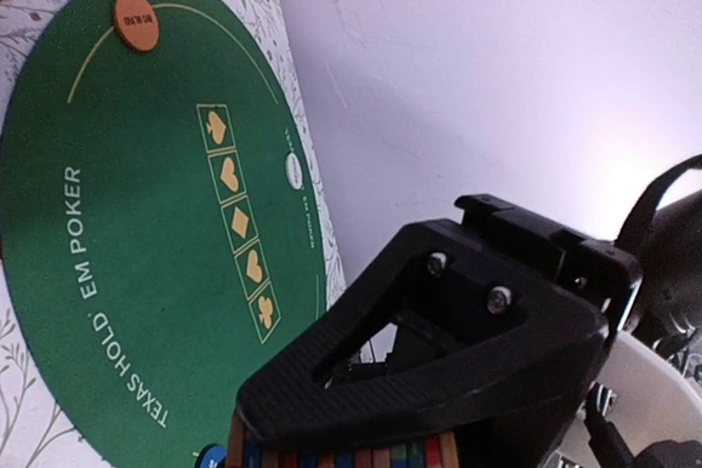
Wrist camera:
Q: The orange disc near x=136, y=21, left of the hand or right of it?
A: left
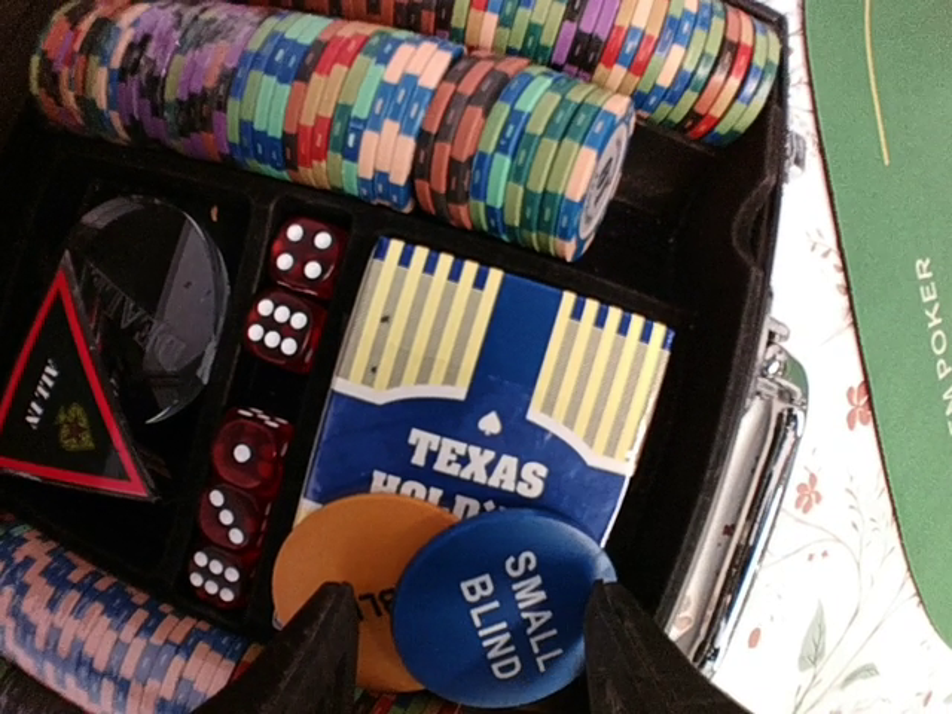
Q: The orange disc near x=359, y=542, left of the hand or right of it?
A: left
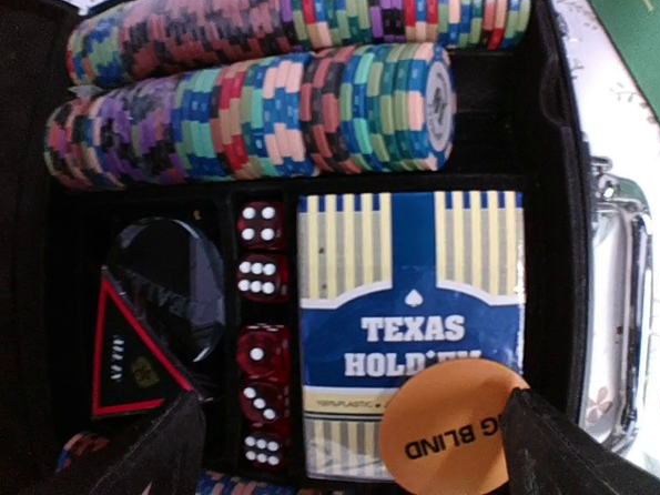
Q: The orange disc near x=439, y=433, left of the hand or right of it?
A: right
